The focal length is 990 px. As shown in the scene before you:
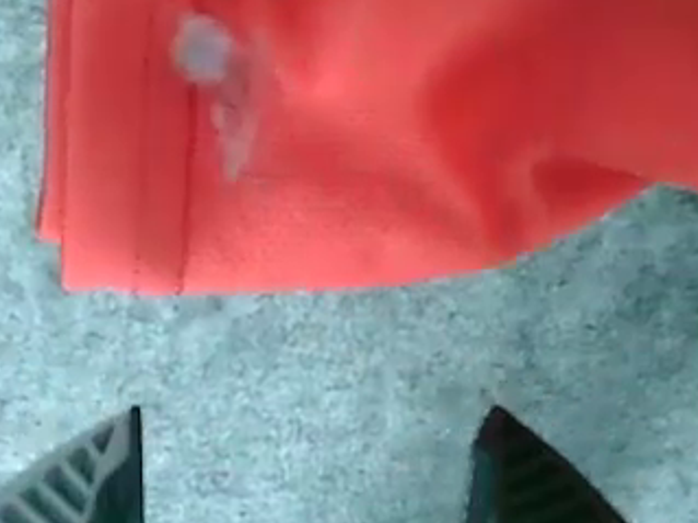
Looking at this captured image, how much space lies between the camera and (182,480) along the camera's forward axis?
19.7 cm

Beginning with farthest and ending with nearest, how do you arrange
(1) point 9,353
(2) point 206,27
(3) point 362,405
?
1. (3) point 362,405
2. (1) point 9,353
3. (2) point 206,27

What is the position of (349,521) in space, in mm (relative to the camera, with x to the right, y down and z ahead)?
(0, 55, 209)

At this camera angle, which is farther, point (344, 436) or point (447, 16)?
point (344, 436)

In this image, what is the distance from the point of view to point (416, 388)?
0.198 metres

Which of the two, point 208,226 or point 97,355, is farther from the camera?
point 97,355

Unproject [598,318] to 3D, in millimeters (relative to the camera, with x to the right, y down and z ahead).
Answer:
(48, 11, 199)

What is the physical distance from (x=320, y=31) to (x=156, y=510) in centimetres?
10.9

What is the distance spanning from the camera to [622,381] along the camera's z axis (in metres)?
0.211

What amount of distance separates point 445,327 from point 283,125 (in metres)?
0.062

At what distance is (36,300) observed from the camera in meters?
0.166

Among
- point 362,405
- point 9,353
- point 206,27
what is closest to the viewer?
point 206,27

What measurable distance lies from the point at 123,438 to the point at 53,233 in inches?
1.94

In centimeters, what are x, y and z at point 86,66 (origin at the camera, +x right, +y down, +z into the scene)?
(-3.7, -2.7, 13.6)

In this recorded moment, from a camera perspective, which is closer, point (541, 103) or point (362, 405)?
point (541, 103)

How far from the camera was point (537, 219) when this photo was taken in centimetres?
16.6

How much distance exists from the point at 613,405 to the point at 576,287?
35mm

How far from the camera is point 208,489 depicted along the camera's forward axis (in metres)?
0.200

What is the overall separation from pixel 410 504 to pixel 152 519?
2.14 inches

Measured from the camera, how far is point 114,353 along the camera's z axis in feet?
0.577

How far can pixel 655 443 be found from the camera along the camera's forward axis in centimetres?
22.4

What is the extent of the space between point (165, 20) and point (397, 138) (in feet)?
0.128

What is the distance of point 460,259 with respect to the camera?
0.162m
